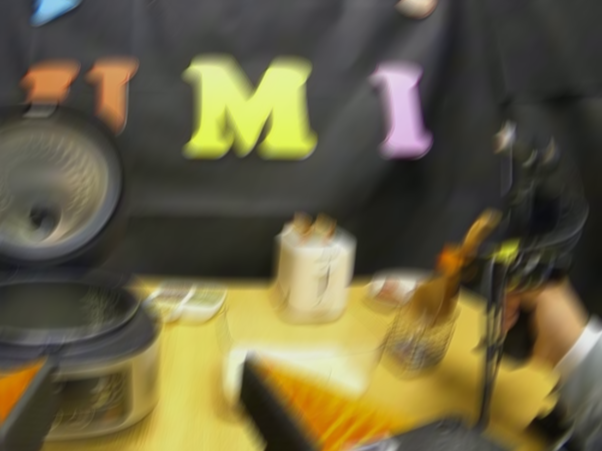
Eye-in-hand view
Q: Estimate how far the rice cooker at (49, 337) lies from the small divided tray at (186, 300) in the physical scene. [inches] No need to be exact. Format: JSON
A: {"value_in": 19}
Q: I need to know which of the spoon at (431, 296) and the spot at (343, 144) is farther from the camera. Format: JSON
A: {"value": "spot at (343, 144)"}
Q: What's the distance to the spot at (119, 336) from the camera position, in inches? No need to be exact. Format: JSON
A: {"value_in": 12}
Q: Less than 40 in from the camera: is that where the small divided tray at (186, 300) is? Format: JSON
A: {"value": true}
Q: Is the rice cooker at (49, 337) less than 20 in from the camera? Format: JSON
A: {"value": true}
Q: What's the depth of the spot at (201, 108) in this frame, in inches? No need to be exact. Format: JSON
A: {"value_in": 35}
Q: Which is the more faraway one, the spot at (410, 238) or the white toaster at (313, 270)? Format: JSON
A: {"value": "spot at (410, 238)"}
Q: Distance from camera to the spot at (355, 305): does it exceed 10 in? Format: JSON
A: {"value": true}
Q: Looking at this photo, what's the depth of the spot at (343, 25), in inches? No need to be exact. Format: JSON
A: {"value_in": 39}
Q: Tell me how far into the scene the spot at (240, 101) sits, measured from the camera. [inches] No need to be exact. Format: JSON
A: {"value_in": 36}
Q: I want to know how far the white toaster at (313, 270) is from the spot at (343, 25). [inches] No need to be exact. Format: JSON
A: {"value_in": 31}
